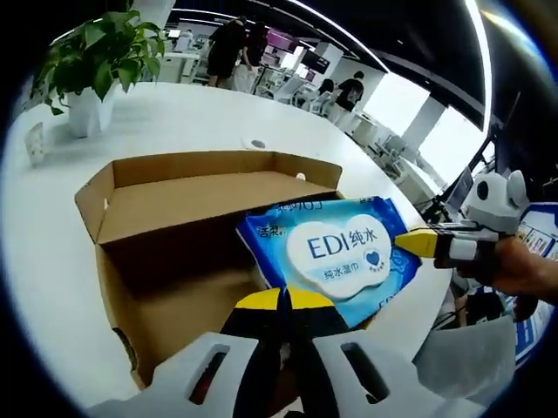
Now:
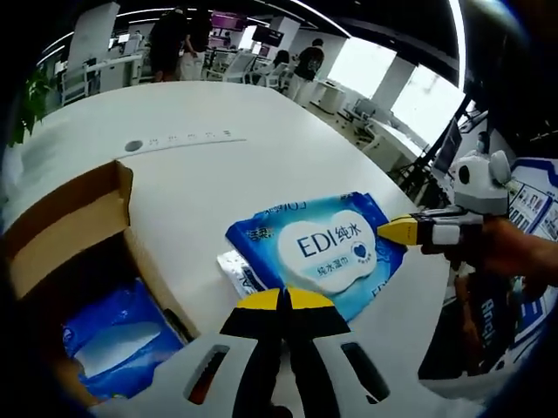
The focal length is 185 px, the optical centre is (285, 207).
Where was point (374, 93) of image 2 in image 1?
[405, 131]
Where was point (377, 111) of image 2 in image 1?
[405, 149]
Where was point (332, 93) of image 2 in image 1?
[366, 126]
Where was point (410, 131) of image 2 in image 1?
[433, 172]
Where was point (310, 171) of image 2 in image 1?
[369, 192]
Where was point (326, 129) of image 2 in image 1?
[372, 163]
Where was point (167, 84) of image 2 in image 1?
[250, 97]
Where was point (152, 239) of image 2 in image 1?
hidden
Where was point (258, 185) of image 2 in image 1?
[346, 193]
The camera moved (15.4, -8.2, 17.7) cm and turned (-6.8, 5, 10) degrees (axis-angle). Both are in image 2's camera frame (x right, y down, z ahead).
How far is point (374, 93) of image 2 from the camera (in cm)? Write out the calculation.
Match in image 1: (405, 131)
Lens distortion: too large to triangulate
Estimated depth ≈ 370.1 cm
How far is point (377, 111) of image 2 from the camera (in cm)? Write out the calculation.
Match in image 1: (405, 149)
Lens distortion: too large to triangulate
Estimated depth ≈ 338.3 cm
